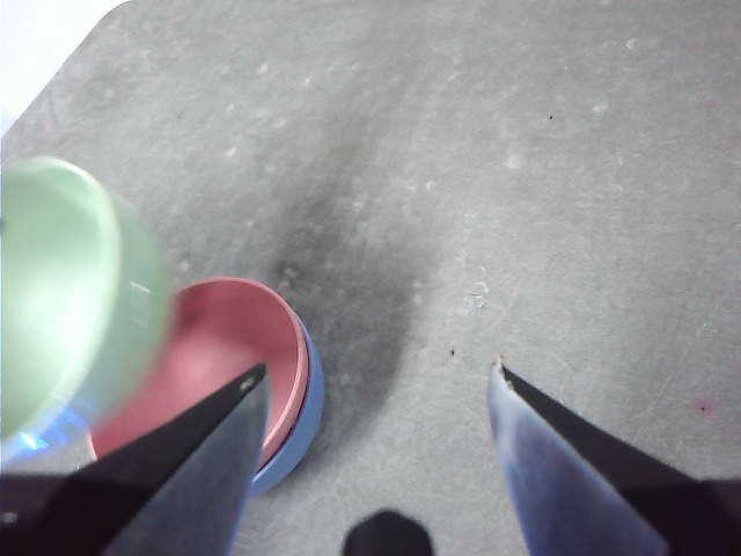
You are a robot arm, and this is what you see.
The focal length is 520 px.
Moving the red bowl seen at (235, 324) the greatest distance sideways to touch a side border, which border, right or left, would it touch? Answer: right
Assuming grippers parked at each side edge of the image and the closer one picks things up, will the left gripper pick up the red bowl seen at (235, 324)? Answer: yes
